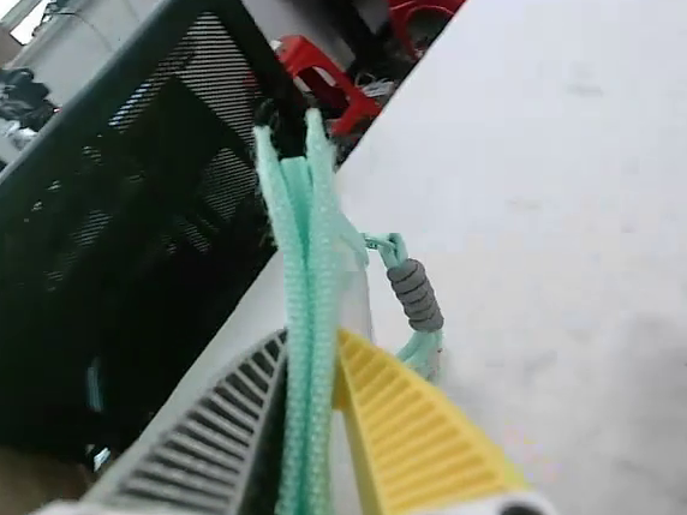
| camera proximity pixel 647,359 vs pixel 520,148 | pixel 647,359 |
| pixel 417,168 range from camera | 422 mm |
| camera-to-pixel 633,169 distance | 298 mm |
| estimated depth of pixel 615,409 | 226 mm |
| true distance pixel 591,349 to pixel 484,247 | 96 mm |
